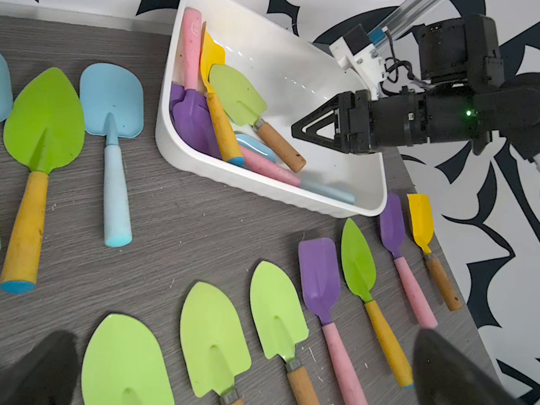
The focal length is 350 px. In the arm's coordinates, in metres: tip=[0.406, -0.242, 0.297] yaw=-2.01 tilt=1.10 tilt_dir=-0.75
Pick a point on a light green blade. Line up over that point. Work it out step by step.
Light green blade: at (127, 394)
Going straight down, the gripper lands at: (71, 370)
Error right in the picture ≈ 0.051 m
Error up in the picture ≈ -0.017 m
Picture right, in the arm's axes = (cos(yaw), sin(yaw)) = (cos(-2.01), sin(-2.01)) = (-0.425, -0.905)
Picture up, in the arm's axes = (-sin(yaw), cos(yaw)) = (0.905, -0.425)
Move = error right × picture right + error up × picture up = 0.051 × (-0.425, -0.905) + (-0.017) × (0.905, -0.425) = (-0.037, -0.039) m
Target = tip + move = (0.406, -0.242) + (-0.037, -0.039) = (0.369, -0.281) m
Length of the move = √((-0.037)² + (-0.039)²) = 0.054 m
Already lined up (within 0.02 m)? 0.054 ≥ 0.02, so no
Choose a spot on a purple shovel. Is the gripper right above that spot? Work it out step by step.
Purple shovel: at (318, 252)
Going straight down, the gripper lands at: (71, 370)
Error right in the picture ≈ 0.276 m
Error up in the picture ≈ 0.130 m
Picture right, in the arm's axes = (cos(yaw), sin(yaw)) = (cos(-2.01), sin(-2.01)) = (-0.425, -0.905)
Picture up, in the arm's axes = (-sin(yaw), cos(yaw)) = (0.905, -0.425)
Move = error right × picture right + error up × picture up = 0.276 × (-0.425, -0.905) + 0.130 × (0.905, -0.425) = (0.000, -0.305) m
Target = tip + move = (0.406, -0.242) + (0.000, -0.305) = (0.406, -0.547) m
Length of the move = √(0.000² + (-0.305)²) = 0.305 m
Lined up (within 0.02 m)? 0.305 ≥ 0.02, so no
